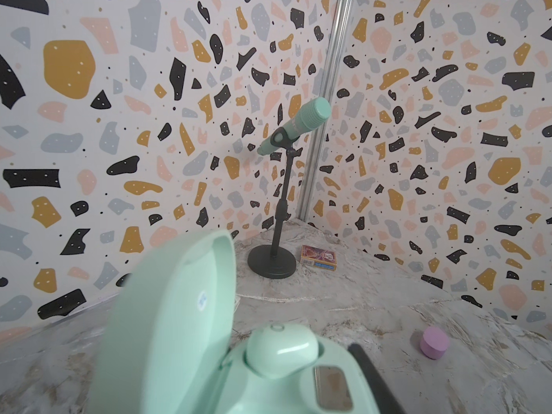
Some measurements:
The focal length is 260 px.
The range from the camera to the seated earbud seen at (282, 350) is 7.4 cm.
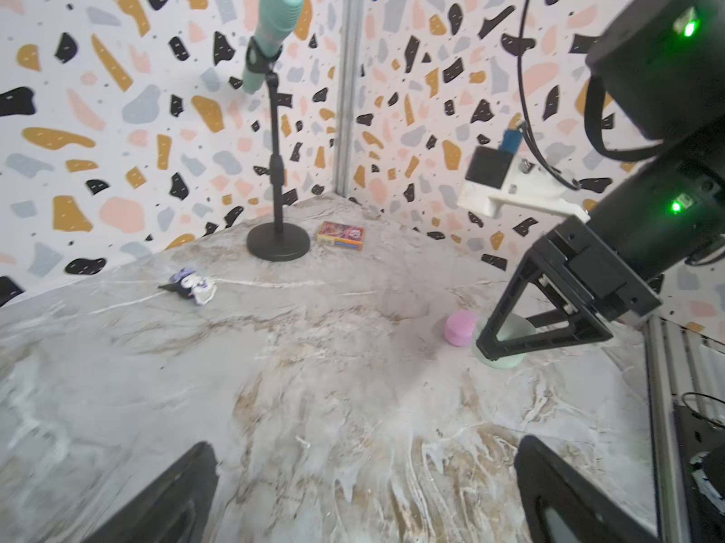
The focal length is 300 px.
The range from the camera to the pink case seen at (459, 327) is 42.2 cm.
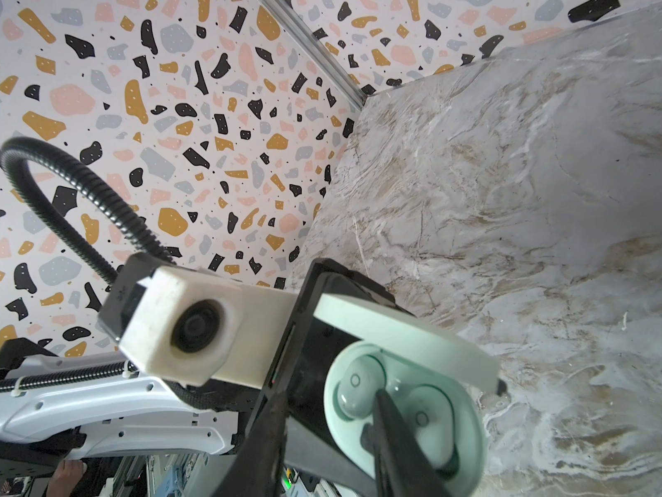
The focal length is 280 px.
The range from the camera to the surface at (605, 180) is 33.7 cm.
